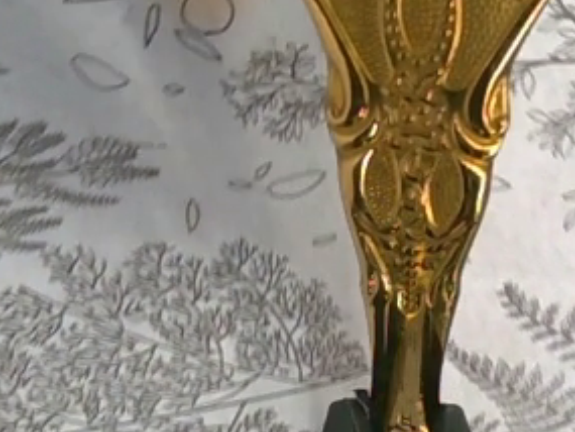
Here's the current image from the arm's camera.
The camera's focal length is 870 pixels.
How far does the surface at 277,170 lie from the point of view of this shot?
162 mm
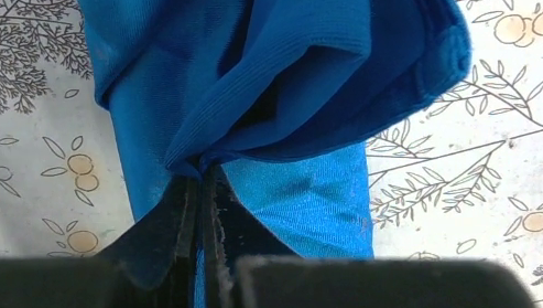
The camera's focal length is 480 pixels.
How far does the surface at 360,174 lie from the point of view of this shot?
177 mm
